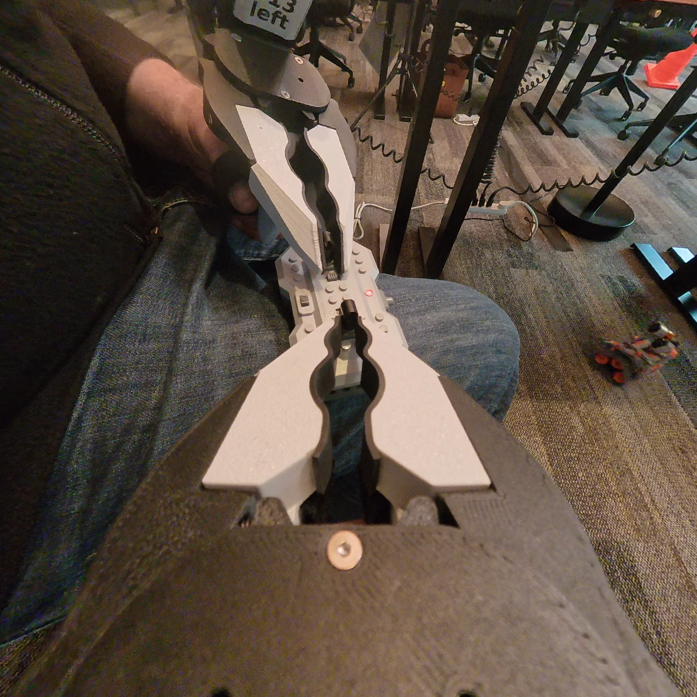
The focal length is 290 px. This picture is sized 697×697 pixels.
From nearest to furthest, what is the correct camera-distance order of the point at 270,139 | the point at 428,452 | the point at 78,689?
1. the point at 78,689
2. the point at 428,452
3. the point at 270,139

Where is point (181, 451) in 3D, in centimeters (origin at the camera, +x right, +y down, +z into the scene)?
(-4.0, 2.5, 7.0)

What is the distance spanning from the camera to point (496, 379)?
0.770ft

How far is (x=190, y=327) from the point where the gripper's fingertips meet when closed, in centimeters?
9.1

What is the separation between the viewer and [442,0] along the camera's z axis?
605mm

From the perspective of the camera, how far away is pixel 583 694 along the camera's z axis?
0.036m

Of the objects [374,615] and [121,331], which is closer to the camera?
[374,615]

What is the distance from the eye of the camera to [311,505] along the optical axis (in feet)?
0.554

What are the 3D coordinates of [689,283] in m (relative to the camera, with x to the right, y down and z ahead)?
(1.375, -0.262, 1.178)

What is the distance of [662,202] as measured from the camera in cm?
169.1

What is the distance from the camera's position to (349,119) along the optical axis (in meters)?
2.065

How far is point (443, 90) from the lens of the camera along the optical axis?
6.613 ft

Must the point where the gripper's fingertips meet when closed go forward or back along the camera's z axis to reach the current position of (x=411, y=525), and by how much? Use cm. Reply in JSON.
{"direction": "back", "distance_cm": 10.0}

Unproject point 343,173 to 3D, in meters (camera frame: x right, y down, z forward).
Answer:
(-0.003, -0.109, 0.183)

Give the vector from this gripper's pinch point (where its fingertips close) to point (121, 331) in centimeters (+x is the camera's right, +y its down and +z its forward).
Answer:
(-12.0, 0.6, 0.2)

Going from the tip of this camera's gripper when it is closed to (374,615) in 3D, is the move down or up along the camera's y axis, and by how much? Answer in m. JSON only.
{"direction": "down", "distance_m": 0.054}

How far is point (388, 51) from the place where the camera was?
6.367ft

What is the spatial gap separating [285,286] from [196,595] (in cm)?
15.2

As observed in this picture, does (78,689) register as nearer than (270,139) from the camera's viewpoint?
Yes

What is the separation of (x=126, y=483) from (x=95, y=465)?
16mm

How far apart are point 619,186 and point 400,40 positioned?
1.602 meters

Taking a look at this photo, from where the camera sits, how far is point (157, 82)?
0.200 m

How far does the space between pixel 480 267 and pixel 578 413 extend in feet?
2.229

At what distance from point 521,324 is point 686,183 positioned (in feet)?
6.227

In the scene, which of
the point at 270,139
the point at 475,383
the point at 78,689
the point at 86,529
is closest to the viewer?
the point at 78,689

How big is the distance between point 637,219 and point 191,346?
2.265 m

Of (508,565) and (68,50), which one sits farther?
(68,50)
